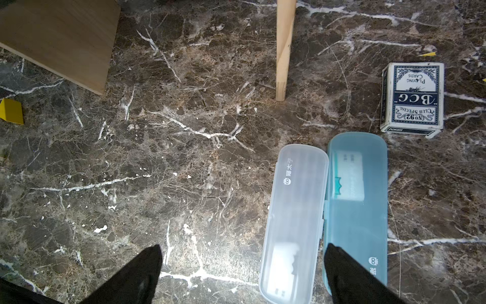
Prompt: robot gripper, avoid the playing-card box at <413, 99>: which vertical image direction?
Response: Down

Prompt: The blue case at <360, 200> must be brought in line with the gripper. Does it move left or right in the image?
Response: Left

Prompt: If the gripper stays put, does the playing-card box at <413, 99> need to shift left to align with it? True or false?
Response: True

